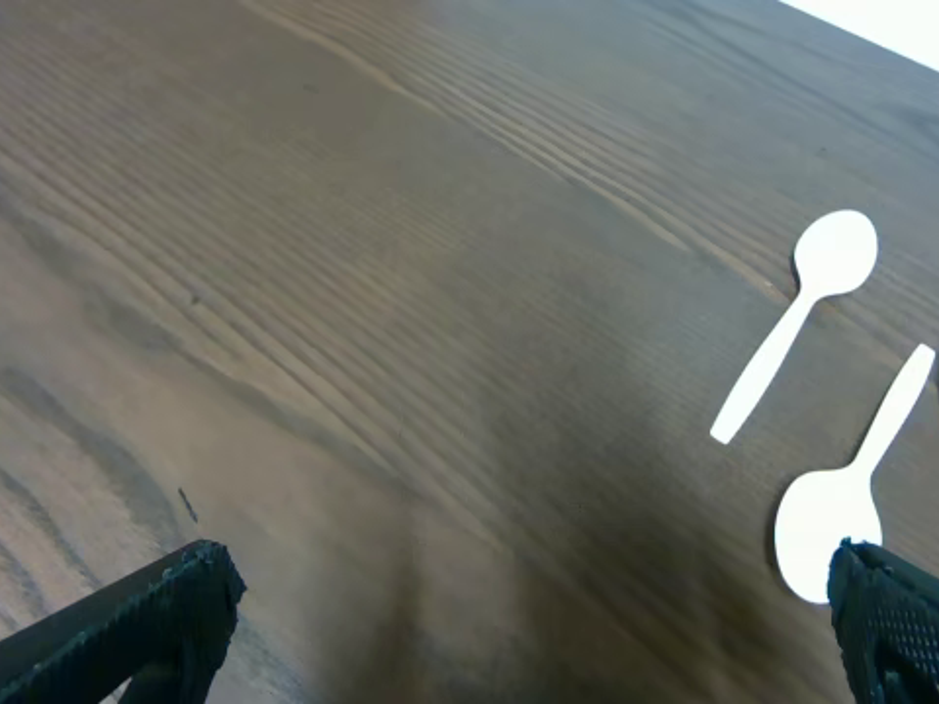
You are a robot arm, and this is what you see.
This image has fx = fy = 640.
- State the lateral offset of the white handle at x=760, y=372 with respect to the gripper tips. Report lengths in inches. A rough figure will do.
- right: 4 inches
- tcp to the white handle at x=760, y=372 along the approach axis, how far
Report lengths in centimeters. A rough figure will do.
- roughly 18 centimeters
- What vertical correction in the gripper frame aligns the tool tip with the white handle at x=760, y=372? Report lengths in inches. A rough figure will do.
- down: 2 inches
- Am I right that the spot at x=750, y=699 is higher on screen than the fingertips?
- no
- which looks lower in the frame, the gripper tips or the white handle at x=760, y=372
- the gripper tips
